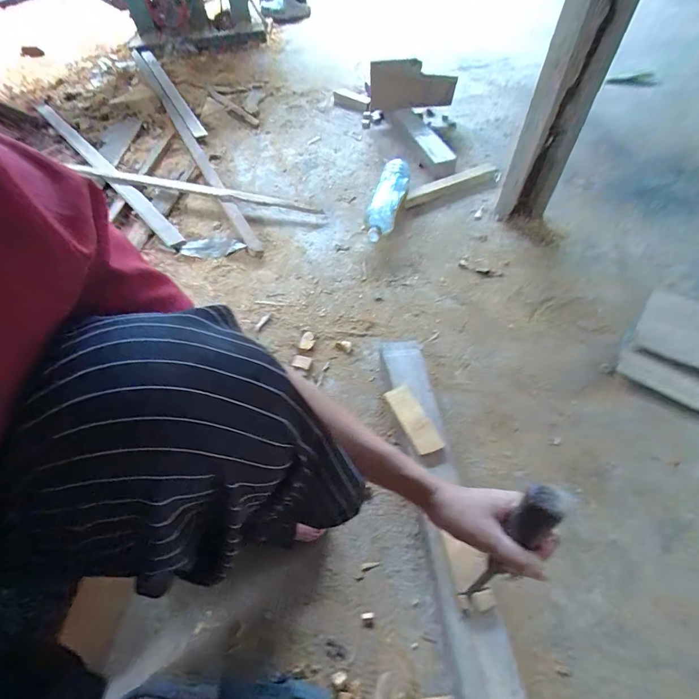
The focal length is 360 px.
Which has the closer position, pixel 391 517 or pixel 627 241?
pixel 391 517

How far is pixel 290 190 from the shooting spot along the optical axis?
1.09 metres

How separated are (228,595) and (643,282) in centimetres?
100.1

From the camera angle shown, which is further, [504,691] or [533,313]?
[533,313]

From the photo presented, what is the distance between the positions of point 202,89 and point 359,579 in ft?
6.16

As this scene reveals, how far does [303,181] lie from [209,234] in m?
0.34

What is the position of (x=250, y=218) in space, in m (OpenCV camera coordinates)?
(-0.282, -0.374, 1.038)

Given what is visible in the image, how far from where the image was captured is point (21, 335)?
0.19 m

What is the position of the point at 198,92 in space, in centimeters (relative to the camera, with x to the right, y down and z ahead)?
(-64.1, -108.9, 154.0)

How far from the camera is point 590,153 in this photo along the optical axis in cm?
112.1

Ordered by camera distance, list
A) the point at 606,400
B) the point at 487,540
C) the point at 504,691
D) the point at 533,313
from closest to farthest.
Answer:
the point at 487,540 → the point at 504,691 → the point at 606,400 → the point at 533,313

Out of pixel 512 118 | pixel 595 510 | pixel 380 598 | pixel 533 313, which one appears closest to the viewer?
pixel 380 598

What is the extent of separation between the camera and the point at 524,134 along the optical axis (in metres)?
0.89

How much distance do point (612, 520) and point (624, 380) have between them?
0.26m

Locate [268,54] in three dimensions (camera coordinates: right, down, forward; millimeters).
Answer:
(-390, -1429, 1757)

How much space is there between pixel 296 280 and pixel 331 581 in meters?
0.61

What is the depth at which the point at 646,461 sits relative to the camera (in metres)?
0.58

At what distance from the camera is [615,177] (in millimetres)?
1051

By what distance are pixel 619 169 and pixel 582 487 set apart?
39.45 inches

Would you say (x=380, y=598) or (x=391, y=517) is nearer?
(x=380, y=598)

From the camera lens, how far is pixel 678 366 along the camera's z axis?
66.4 cm

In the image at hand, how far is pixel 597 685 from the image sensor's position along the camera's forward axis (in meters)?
0.43

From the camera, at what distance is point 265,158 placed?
1.21 m
